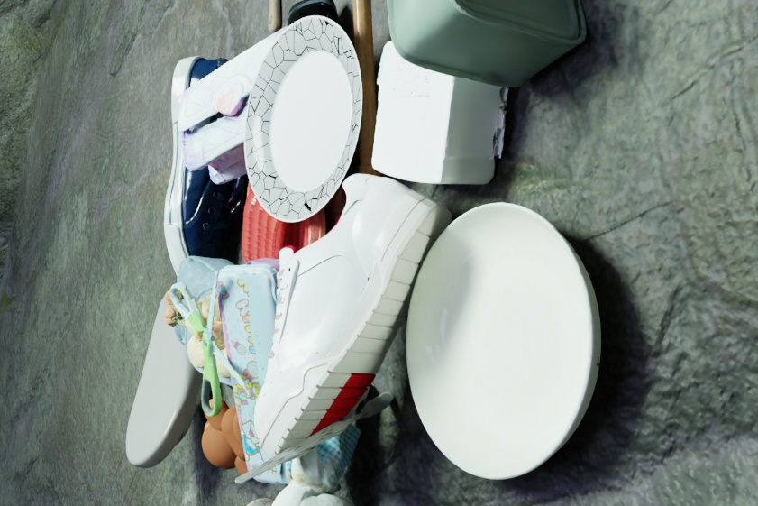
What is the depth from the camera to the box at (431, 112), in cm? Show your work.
Edges: (391, 42), (392, 177)
Physical span across the view ≈ 10.4 cm
Span in pixels = √((392 − 391)² + (177 − 42)²) = 135 px
Focal length ≈ 830 px
Distance = focal length × physical span ÷ span in pixels = 830 × 10.4 ÷ 135 = 63.9 cm
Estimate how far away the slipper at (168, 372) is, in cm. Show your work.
Edges: (167, 302), (127, 456)
Physical span across the view ≈ 20.4 cm
Span in pixels = √((167 − 127)² + (456 − 302)²) = 159 px
Distance = focal length × physical span ÷ span in pixels = 830 × 20.4 ÷ 159 = 106.5 cm
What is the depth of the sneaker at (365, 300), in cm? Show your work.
Edges: (396, 180), (263, 458)
Physical span across the view ≈ 24.6 cm
Span in pixels = √((396 − 263)² + (458 − 180)²) = 308 px
Distance = focal length × physical span ÷ span in pixels = 830 × 24.6 ÷ 308 = 66.3 cm
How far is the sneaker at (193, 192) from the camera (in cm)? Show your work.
Edges: (213, 58), (200, 256)
Physical span across the view ≈ 24.3 cm
Span in pixels = √((213 − 200)² + (256 − 58)²) = 198 px
Distance = focal length × physical span ÷ span in pixels = 830 × 24.3 ÷ 198 = 101.9 cm
